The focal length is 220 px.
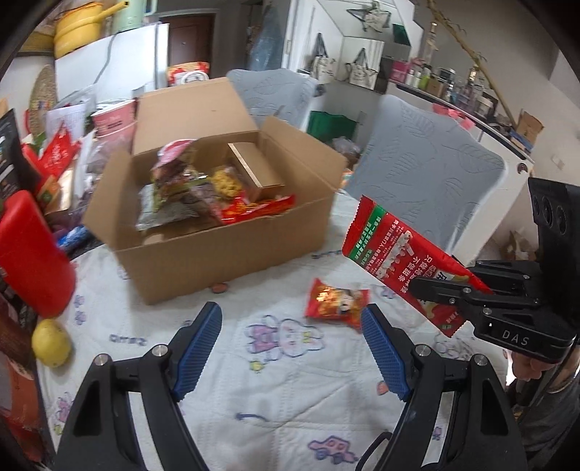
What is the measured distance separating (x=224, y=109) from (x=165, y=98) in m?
0.15

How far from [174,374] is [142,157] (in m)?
0.36

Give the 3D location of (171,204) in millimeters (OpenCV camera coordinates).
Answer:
(-156, -54, 263)

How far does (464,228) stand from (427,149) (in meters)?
0.25

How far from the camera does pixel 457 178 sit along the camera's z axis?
0.46m

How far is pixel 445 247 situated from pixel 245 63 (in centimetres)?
291.7

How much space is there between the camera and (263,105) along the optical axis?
0.62m

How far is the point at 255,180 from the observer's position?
0.929 feet

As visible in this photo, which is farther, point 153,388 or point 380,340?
point 380,340

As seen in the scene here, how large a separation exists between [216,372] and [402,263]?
0.19 meters

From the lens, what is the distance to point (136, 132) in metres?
0.30

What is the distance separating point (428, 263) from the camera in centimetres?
14.2

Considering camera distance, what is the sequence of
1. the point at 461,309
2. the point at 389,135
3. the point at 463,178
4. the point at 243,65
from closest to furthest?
the point at 461,309 → the point at 463,178 → the point at 389,135 → the point at 243,65

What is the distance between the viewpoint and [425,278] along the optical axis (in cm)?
14.3

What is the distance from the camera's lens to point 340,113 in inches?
77.98

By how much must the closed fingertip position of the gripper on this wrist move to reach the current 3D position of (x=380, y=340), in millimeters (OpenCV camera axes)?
(40, 7, -45)

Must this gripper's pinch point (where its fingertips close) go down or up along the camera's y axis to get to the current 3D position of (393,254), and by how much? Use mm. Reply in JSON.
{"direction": "up", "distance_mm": 27}

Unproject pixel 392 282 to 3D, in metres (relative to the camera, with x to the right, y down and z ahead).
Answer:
(0.085, 0.031, 0.167)

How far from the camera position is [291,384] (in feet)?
0.56

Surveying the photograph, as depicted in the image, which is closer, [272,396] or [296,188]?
[272,396]

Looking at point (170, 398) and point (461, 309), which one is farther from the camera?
point (461, 309)

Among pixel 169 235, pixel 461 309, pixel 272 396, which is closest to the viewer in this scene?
pixel 461 309

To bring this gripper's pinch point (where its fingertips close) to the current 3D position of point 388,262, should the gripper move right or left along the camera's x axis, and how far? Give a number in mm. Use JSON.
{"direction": "right", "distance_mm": 80}

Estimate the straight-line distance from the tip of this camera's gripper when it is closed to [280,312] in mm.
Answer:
102

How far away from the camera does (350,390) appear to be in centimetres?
16.6

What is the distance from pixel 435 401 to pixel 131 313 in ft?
0.88

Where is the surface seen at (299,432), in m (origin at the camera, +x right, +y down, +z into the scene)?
(0.010, 0.162, 0.142)
